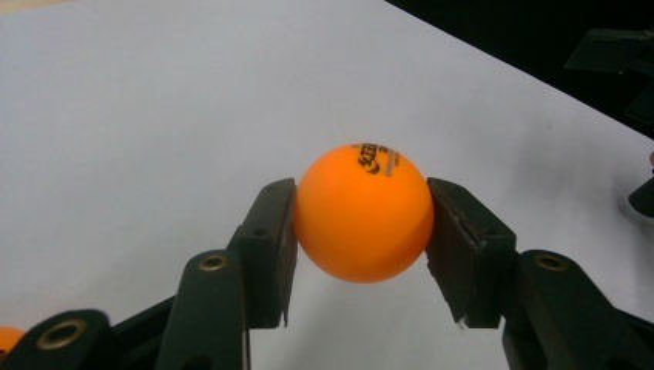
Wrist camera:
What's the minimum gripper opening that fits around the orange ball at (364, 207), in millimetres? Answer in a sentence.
From the image, the width of the orange ball at (364, 207) is estimated at 32mm.

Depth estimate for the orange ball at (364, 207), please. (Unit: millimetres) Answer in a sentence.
From the look of it, the orange ball at (364, 207) is 70mm from the camera.

